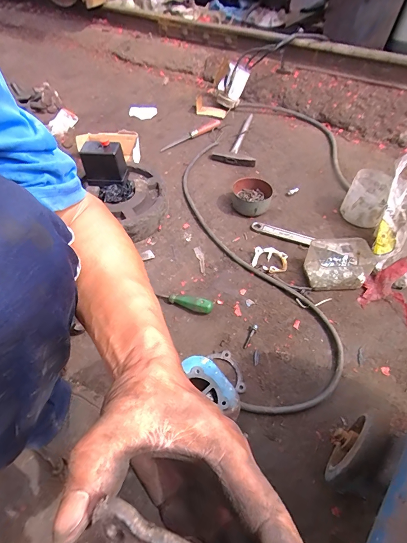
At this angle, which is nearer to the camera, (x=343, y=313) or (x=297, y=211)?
(x=343, y=313)

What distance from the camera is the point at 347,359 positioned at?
0.582 m

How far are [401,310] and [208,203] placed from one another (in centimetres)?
50.6

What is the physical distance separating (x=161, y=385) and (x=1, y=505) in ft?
1.473

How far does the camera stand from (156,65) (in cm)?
141.9

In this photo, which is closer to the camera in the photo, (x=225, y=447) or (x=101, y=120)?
(x=225, y=447)

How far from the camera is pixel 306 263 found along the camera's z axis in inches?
27.47

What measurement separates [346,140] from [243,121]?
0.346 m

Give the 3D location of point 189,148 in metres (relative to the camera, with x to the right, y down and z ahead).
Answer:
(-0.046, -0.400, 1.040)

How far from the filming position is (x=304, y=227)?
80.2 cm

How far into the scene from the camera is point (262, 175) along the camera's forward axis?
0.940 meters

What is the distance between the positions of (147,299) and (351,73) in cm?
116.7

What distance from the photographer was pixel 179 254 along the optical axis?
742 mm

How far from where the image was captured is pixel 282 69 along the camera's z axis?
1307 millimetres

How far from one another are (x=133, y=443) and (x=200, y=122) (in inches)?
45.86

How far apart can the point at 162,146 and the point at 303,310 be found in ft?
2.312

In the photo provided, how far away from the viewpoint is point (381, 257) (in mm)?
686

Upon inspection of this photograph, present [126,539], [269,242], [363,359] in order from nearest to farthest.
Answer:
[126,539] < [363,359] < [269,242]

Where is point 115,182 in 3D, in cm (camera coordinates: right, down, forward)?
(-20.9, -21.0, 76.3)

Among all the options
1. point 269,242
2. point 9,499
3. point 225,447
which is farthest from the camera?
point 269,242

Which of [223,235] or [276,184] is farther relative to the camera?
[276,184]

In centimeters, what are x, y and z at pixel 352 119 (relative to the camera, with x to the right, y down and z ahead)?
(50.3, -51.2, 108.2)

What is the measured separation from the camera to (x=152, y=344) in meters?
0.226
